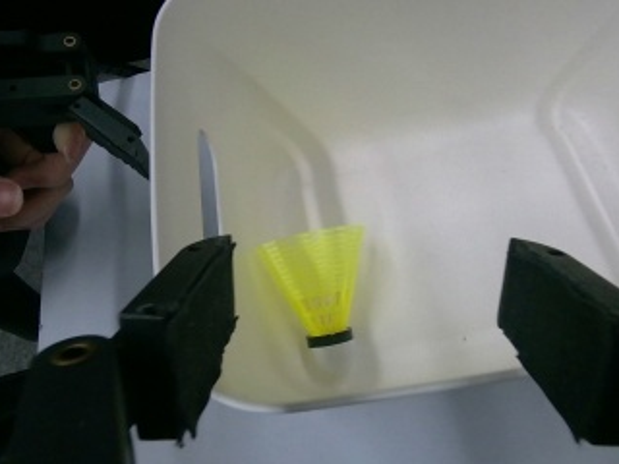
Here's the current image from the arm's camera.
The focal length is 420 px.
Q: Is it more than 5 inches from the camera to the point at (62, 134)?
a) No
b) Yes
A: b) Yes
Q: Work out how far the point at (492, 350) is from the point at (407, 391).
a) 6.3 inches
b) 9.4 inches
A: a) 6.3 inches
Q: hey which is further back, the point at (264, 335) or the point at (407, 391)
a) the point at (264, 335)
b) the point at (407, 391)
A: a) the point at (264, 335)
